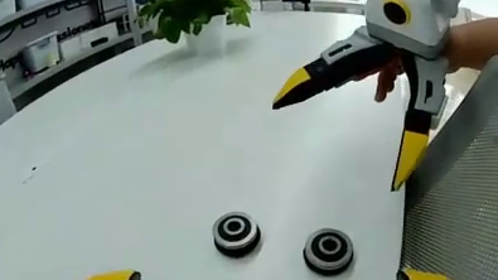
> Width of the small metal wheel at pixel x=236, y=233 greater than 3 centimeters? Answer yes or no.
Yes.
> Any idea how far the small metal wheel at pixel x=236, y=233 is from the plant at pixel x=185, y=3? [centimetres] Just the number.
73.5
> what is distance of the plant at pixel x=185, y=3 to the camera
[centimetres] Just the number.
68.0
